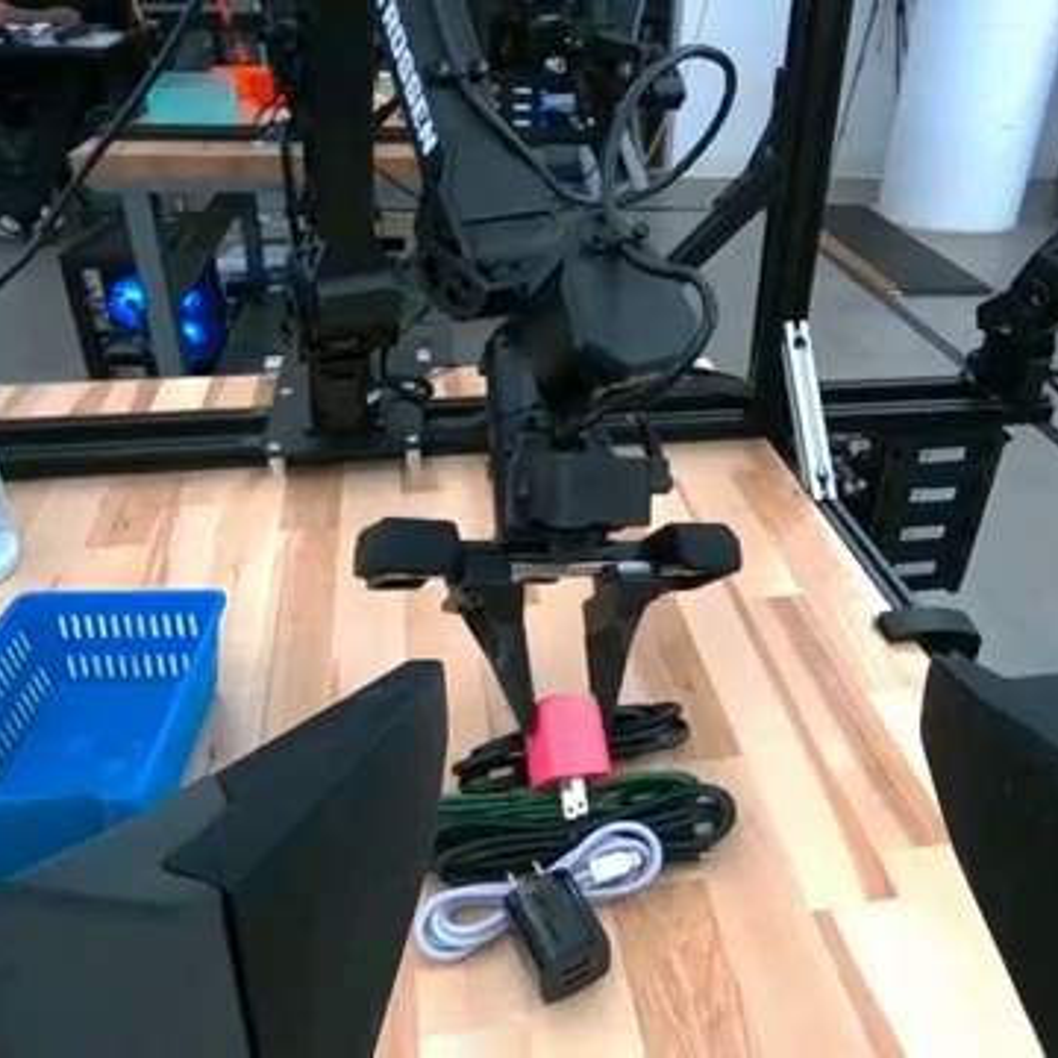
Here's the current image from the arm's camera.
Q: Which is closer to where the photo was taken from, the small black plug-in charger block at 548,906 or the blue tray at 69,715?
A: the small black plug-in charger block
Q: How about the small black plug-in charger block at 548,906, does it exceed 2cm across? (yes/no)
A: yes
